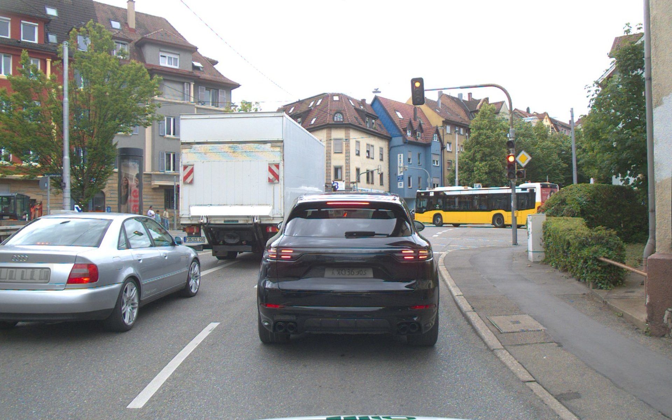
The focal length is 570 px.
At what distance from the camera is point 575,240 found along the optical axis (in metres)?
9.58

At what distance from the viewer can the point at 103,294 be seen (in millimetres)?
6202

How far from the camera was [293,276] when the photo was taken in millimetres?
5672

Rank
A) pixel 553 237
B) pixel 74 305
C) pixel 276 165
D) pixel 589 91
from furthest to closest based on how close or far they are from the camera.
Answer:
pixel 589 91, pixel 276 165, pixel 553 237, pixel 74 305

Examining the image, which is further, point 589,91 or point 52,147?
point 52,147

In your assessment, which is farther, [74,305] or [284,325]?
[74,305]

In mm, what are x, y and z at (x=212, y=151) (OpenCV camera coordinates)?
(-3036, -1243, 13350)

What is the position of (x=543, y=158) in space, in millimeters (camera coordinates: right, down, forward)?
(24962, -5696, 69726)

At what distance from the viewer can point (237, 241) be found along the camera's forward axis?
1327 cm

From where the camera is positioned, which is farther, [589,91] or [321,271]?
[589,91]

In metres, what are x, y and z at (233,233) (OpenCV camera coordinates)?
(-2.55, 0.60, 13.33)

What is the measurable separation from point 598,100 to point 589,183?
231 cm

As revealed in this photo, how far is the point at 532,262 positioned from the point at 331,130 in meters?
57.6

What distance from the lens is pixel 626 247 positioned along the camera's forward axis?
9.01 m

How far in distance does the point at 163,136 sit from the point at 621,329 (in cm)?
5102

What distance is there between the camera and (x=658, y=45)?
21.1 feet

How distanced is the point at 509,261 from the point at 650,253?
6.66 metres

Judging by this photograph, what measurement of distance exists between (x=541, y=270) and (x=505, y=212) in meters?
30.4

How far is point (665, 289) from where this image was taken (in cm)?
622

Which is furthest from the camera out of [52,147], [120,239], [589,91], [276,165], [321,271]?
[52,147]

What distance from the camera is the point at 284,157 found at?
13087 millimetres

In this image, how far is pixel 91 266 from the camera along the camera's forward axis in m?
6.15

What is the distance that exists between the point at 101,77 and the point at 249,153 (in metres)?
17.4
